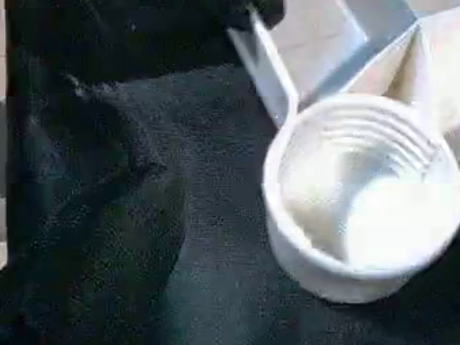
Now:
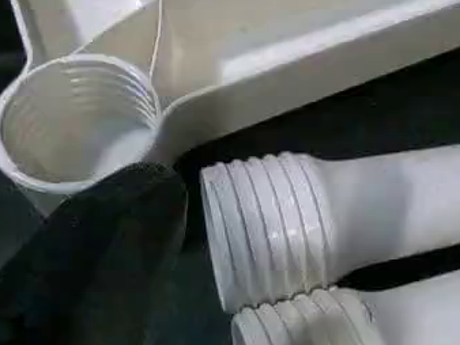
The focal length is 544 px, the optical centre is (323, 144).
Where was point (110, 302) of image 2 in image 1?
on the gripper
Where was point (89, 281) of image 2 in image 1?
on the gripper
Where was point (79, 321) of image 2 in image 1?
on the gripper
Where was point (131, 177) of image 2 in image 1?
on the gripper
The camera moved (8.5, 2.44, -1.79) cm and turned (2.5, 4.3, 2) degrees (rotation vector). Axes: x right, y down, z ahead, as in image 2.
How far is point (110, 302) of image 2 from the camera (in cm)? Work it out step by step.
Match in image 1: it moves with the camera, so can't triangulate
Depth by eye ≈ 7.1 cm
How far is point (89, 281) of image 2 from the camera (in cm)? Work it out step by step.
Match in image 1: it moves with the camera, so can't triangulate
Depth by eye ≈ 6.7 cm
